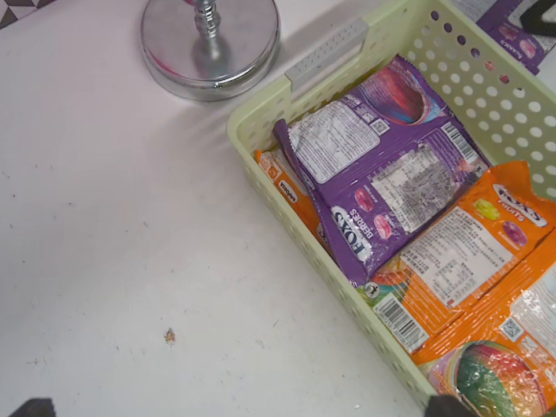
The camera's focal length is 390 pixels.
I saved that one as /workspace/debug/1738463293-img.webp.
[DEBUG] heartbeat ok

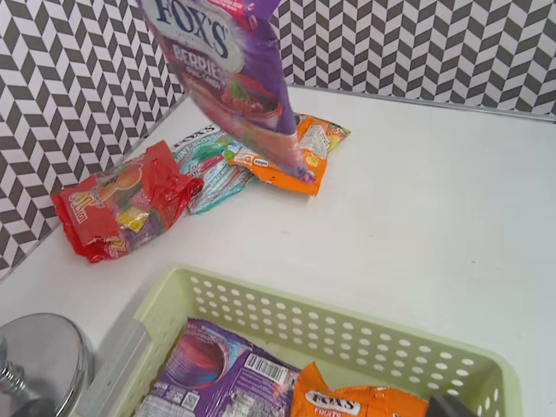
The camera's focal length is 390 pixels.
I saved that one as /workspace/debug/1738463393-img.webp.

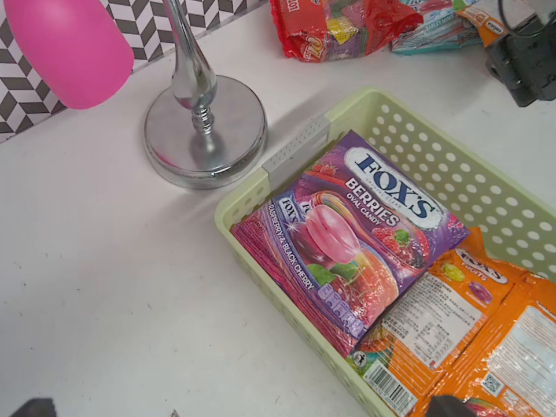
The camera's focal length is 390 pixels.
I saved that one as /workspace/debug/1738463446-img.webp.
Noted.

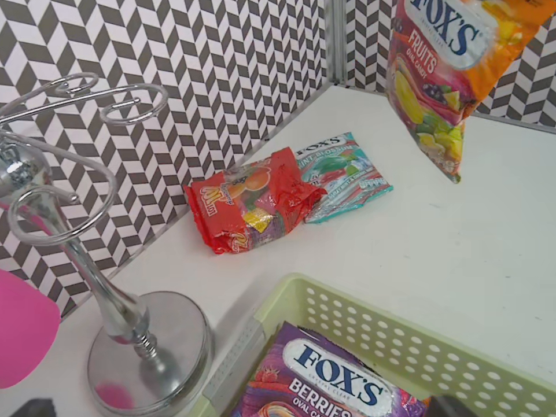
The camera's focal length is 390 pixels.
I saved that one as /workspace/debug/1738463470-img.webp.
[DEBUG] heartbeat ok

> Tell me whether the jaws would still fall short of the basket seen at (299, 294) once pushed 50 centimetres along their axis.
No
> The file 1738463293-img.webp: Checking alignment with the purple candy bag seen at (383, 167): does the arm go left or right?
Right
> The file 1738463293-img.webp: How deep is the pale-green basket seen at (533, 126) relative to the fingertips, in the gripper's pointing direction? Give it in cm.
22.9 centimetres
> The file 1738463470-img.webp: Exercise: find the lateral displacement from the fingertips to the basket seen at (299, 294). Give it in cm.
Right: 8.1 centimetres
